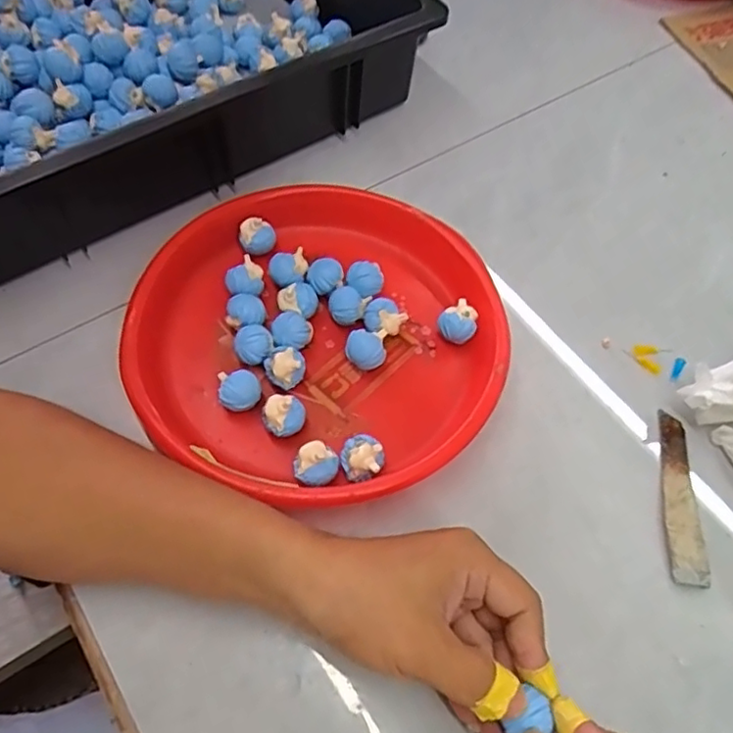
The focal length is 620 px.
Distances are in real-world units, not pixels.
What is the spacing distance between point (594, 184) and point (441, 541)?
0.38 metres

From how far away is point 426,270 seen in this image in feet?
1.56

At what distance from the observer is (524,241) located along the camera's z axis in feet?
1.70

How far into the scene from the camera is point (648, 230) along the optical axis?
52.7cm

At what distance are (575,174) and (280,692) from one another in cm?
46.6

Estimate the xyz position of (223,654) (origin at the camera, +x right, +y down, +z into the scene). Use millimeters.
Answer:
(-80, 162, 350)

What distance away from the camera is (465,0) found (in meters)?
0.67

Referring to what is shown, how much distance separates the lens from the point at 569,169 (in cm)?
55.0

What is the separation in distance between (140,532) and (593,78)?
0.59 m

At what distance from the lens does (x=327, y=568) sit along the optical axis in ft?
0.99

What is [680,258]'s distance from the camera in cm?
51.6

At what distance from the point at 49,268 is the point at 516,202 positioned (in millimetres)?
379

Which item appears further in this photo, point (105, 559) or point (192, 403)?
point (192, 403)

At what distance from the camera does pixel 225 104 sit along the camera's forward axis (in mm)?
452

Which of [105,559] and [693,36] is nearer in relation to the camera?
[105,559]

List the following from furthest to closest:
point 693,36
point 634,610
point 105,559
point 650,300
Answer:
point 693,36 → point 650,300 → point 634,610 → point 105,559

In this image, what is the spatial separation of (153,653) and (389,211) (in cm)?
34.3

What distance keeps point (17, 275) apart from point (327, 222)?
9.28 inches

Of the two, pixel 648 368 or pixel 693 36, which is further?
pixel 693 36

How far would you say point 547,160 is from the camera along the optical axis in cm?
55.4

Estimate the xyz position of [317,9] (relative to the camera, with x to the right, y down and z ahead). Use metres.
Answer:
(-0.048, -0.351, 0.611)

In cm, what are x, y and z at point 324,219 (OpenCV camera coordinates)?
(-3.3, -11.7, 49.5)

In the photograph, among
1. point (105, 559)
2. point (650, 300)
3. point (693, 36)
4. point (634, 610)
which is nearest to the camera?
point (105, 559)
